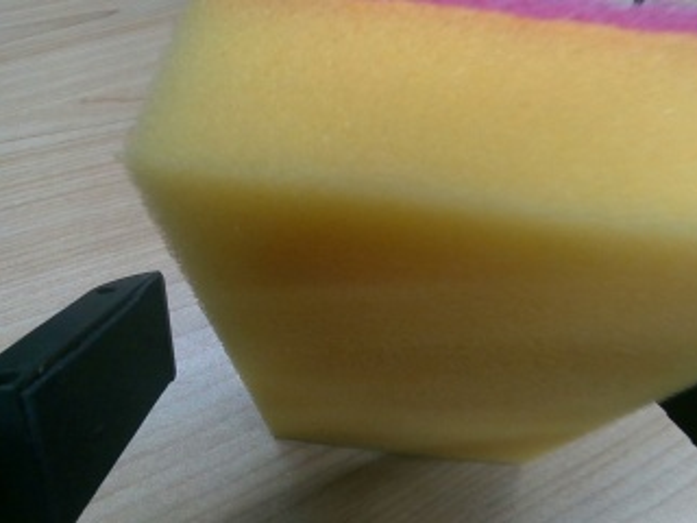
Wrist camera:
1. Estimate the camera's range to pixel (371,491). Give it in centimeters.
12.6
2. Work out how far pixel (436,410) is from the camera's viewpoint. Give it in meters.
0.090
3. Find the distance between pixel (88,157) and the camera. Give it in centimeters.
18.0
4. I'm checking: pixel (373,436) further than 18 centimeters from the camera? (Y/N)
N
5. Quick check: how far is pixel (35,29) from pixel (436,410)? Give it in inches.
9.7
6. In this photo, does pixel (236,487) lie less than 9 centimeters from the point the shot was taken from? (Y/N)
N
